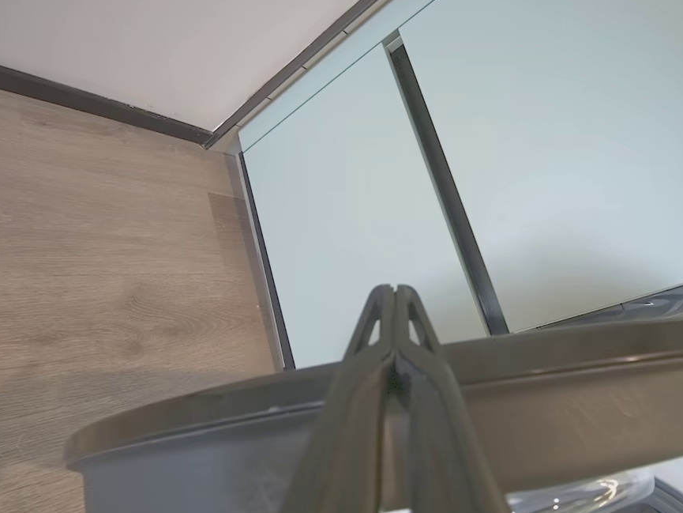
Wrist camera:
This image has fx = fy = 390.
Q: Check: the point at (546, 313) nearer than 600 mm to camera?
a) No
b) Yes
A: b
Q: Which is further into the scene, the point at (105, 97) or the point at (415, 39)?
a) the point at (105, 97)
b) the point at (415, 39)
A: a
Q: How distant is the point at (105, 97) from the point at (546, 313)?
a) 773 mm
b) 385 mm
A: a
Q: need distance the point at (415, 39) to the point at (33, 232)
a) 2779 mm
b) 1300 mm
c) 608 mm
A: c
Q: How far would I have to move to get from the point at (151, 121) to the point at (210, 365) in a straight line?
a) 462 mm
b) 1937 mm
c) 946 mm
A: a
